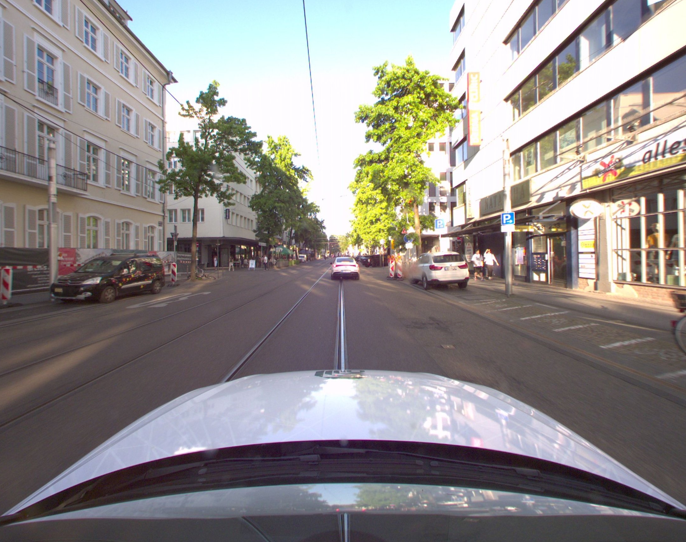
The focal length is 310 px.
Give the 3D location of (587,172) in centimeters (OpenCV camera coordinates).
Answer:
(869, -348, 1091)

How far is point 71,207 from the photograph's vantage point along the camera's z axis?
50.7 feet

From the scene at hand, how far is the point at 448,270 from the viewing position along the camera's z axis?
13.7 m

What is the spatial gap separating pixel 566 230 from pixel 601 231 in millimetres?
1570

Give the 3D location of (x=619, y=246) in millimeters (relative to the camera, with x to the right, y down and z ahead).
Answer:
(9581, -856, 10821)

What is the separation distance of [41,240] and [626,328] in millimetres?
21690

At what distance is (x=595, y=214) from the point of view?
10.9 m

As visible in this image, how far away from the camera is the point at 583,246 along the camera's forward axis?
475 inches

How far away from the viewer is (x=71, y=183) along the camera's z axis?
15293 millimetres

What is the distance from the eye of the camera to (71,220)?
15384 millimetres

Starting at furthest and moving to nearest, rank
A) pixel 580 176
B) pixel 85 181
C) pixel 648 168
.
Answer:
pixel 85 181
pixel 580 176
pixel 648 168

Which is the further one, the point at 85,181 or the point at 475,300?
the point at 85,181

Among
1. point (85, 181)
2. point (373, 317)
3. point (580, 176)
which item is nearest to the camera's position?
point (373, 317)

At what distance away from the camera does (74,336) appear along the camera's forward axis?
19.9 ft

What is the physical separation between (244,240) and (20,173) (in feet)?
86.6

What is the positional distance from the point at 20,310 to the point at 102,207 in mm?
10201

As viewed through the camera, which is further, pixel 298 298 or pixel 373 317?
pixel 298 298

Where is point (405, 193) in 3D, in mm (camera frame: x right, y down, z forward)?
(4111, -5089, 20142)

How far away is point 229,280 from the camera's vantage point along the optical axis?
2077 cm

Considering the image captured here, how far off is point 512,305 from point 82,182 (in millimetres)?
21154

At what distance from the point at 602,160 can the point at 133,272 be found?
1788 centimetres

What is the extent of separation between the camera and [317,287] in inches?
595

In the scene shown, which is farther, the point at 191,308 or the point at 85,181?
the point at 85,181
